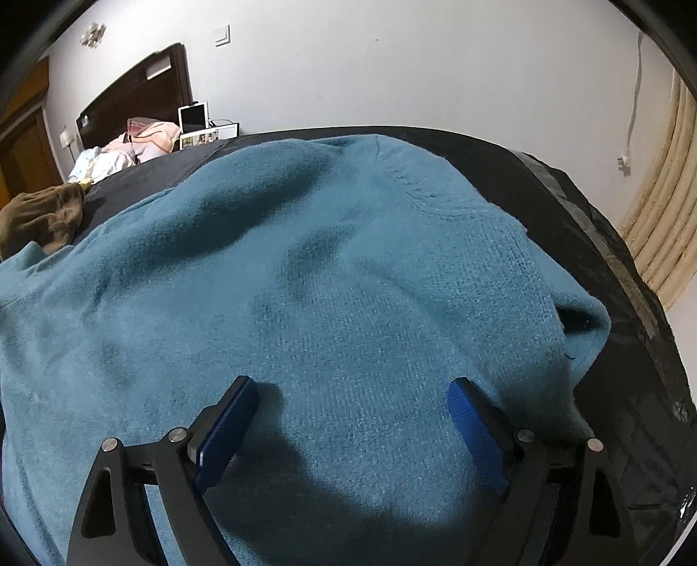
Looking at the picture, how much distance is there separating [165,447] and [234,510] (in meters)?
0.046

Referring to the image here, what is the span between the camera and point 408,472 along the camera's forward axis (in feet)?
0.306

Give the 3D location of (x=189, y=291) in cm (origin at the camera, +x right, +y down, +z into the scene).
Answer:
(-10.6, -0.7, 15.2)

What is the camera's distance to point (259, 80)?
781 mm

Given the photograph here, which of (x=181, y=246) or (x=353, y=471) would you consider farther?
(x=181, y=246)

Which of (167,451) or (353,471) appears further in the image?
(353,471)

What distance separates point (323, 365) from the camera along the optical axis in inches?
4.86

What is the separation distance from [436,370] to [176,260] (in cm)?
18.4

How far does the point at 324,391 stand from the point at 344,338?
2.9 centimetres

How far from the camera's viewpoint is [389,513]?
0.271 feet

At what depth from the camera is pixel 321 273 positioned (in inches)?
6.23

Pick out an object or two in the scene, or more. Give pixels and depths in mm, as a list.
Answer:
- blue fleece garment (330, 278): 156 mm

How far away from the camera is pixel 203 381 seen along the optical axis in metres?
0.116

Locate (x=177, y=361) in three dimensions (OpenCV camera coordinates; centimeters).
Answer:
(-9.6, 3.3, 12.2)

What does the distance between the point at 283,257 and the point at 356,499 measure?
139 mm

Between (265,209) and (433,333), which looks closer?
(433,333)

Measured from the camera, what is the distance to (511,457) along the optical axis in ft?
0.202

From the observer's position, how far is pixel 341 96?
2.632 ft
